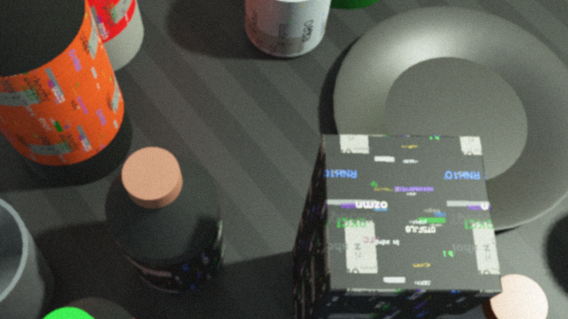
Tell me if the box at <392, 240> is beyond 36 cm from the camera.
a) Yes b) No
b) No
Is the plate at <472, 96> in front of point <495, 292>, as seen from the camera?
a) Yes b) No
b) No
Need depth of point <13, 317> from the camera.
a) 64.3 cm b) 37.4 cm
b) 37.4 cm
